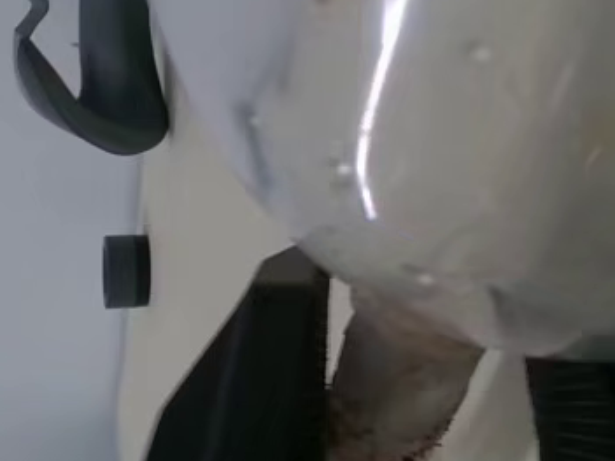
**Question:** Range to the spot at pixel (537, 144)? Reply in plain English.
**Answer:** Measured from the camera, the spot at pixel (537, 144) is 6.5 cm away.

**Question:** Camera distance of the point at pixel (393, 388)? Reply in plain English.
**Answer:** Measured from the camera, the point at pixel (393, 388) is 8.1 cm away.

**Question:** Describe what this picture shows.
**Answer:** A close, sideways view of a large, shiny, pale rounded object with a brownish piece below it between black gripper fingers, and dark objects on a light surface behind.

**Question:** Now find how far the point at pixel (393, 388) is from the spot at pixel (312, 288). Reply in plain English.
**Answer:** The distance from the spot at pixel (312, 288) to the point at pixel (393, 388) is 1.6 cm.

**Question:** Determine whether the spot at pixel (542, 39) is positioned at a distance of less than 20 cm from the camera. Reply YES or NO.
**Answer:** YES

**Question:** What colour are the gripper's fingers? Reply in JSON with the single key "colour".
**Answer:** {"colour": "black"}

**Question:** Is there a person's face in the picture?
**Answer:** No, there is no face in view.

